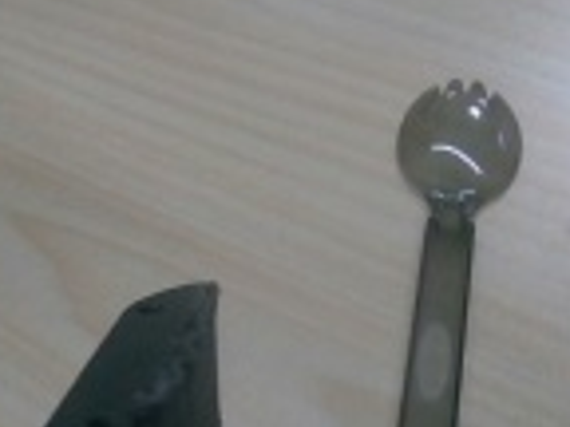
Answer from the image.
Measure how far the spot at (247, 341) and the point near (445, 330) are from each other. Answer: 4.1 cm.
Can you tell if the spot at (476, 298) is closer to the camera than the spot at (112, 148)? Answer yes or no. Answer: Yes.
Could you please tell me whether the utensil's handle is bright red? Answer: No, it's dark grey.
Estimate depth: the point near (445, 330). Answer: 17.7 cm.
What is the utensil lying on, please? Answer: A light wood-grain surface.
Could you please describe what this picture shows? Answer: A dark, see-through spork lies on a pale wood-grain surface, with a dark gripper finger reaching in from the bottom left.
